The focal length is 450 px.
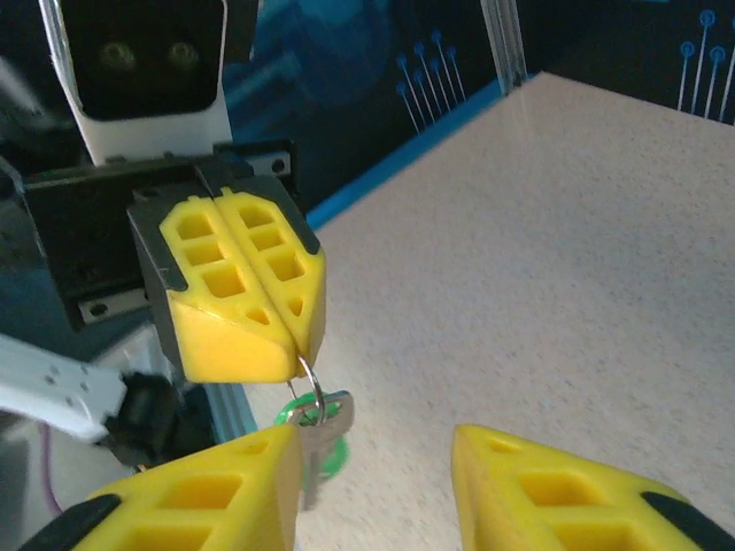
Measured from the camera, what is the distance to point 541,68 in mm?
793

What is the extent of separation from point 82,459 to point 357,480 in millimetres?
457

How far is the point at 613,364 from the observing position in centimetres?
43.7

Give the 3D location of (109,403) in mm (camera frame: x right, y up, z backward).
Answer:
(-264, -126, -453)

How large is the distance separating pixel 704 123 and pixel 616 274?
267 mm

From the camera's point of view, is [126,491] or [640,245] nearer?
[126,491]

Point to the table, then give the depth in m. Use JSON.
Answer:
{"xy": [551, 264], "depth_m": 0.537}

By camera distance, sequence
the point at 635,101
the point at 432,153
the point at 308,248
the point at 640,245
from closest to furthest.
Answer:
the point at 308,248 < the point at 640,245 < the point at 635,101 < the point at 432,153

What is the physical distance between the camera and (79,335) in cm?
76.0

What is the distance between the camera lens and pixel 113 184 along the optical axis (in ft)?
0.48

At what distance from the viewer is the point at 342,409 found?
0.477 feet

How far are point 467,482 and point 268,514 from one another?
36mm

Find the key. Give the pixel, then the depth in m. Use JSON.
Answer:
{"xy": [330, 409], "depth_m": 0.141}

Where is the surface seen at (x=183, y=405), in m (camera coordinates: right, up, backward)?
(-0.224, -0.151, -0.539)

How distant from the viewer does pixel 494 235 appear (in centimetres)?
60.1

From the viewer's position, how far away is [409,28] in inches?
28.67

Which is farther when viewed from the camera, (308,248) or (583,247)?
(583,247)

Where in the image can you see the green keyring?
(333, 462)

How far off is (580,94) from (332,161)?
419 mm

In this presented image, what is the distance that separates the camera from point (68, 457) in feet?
2.21
